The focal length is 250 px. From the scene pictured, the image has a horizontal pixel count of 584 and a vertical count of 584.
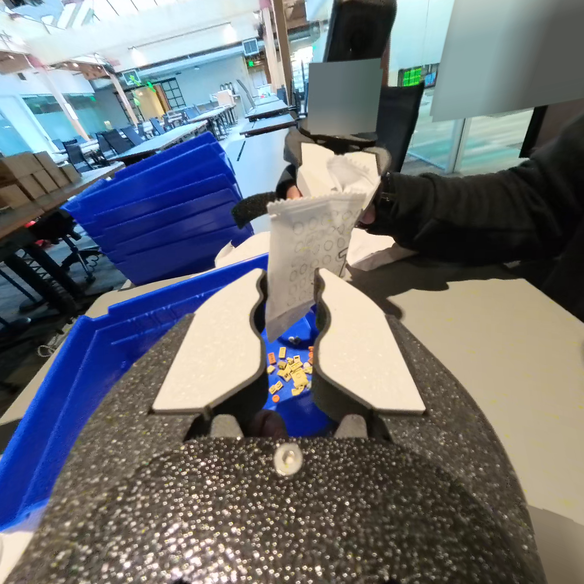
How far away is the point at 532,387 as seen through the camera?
246mm

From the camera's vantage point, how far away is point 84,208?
0.42m

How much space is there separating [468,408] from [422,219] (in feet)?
1.07

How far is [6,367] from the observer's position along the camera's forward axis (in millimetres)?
1600

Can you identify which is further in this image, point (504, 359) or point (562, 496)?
point (504, 359)

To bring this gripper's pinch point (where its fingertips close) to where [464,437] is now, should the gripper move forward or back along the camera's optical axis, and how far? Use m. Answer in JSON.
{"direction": "back", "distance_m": 0.086}

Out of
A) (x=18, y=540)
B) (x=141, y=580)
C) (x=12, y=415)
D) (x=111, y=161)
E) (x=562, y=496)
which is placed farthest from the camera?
(x=111, y=161)

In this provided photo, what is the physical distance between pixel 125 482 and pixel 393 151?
92.9 centimetres

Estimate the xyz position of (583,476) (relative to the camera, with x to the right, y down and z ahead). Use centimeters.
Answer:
(22.8, 14.5, 19.2)

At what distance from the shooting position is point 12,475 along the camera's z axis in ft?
0.59

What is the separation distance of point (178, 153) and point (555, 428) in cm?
75.3

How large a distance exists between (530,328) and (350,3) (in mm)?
367

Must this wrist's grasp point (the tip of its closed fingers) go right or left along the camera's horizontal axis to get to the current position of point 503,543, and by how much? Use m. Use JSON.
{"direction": "right", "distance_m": 0.035}

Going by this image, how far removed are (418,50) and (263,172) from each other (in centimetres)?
305.4

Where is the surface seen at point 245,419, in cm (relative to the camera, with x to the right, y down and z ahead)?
(-1.4, 3.8, 7.4)

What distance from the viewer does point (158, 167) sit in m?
0.41

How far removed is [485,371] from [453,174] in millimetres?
3058

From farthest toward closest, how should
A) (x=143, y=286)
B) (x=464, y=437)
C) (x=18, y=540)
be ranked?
(x=143, y=286) > (x=18, y=540) > (x=464, y=437)

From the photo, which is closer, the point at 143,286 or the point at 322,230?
the point at 322,230

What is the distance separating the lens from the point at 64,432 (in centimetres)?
22.7

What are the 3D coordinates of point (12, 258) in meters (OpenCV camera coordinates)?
(-1.862, -0.222, 1.630)

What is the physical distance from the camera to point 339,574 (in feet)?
0.12

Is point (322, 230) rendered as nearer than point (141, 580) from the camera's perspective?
No

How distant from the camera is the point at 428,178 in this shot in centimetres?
33.1

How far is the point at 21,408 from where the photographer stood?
0.34 m

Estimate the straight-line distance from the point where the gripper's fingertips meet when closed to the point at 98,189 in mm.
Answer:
633

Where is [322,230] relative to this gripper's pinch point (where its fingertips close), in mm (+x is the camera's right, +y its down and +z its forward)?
(16, -19, -23)
